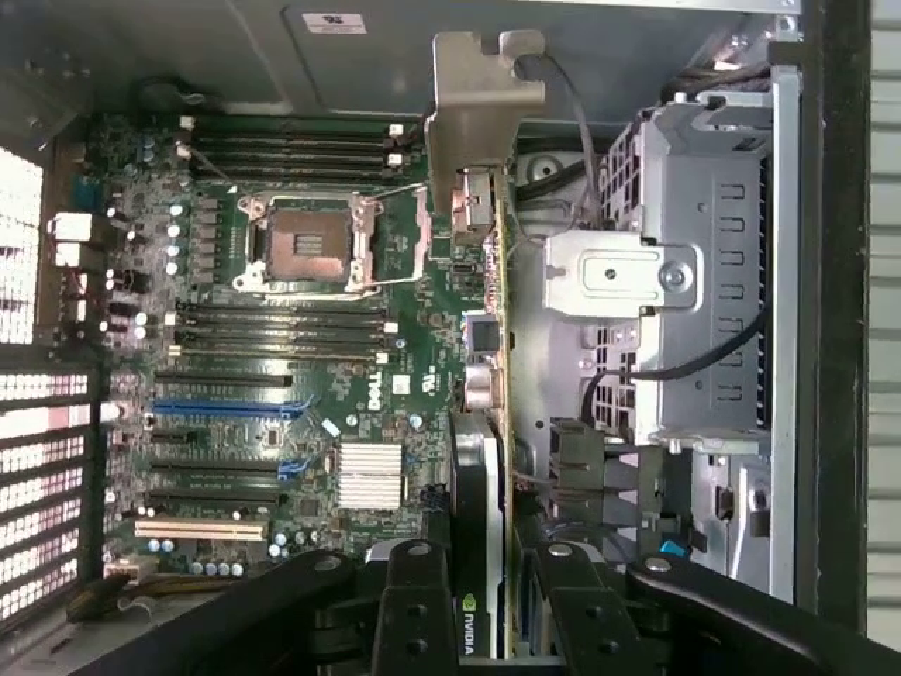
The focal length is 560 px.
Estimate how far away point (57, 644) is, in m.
0.298
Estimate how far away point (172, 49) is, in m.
0.318
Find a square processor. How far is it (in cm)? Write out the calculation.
Pixel: (307, 240)
Opposite edges: (269, 245), (351, 245)
Apparent size = 351 − 269 = 82 px
Actual size ≈ 5.7 cm
Distance = focal length × actual size ÷ apparent size = 560 × 5.7 ÷ 82 = 38.9 cm
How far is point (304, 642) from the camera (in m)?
0.092
